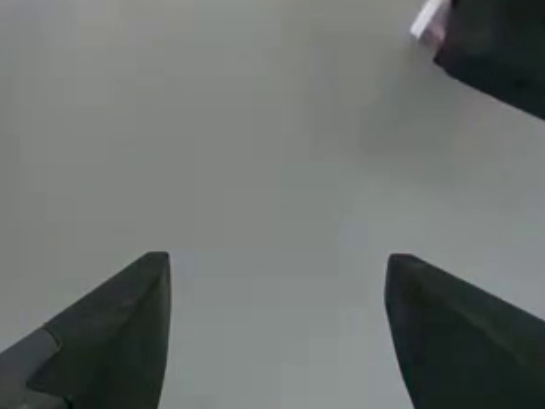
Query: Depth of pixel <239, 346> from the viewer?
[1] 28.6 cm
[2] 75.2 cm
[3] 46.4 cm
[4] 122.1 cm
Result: 1
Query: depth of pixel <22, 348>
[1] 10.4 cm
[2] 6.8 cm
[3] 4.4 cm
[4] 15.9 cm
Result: 2
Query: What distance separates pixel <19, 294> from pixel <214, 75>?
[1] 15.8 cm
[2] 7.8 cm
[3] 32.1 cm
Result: 1
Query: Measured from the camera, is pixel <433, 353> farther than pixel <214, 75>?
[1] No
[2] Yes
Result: 1
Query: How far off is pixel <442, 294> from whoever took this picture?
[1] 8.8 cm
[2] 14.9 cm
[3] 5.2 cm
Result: 1
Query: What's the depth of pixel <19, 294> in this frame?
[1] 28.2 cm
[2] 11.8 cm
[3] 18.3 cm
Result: 1
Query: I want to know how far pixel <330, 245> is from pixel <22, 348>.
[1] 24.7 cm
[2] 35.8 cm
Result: 1
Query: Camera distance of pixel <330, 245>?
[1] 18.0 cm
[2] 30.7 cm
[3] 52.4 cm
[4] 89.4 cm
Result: 2
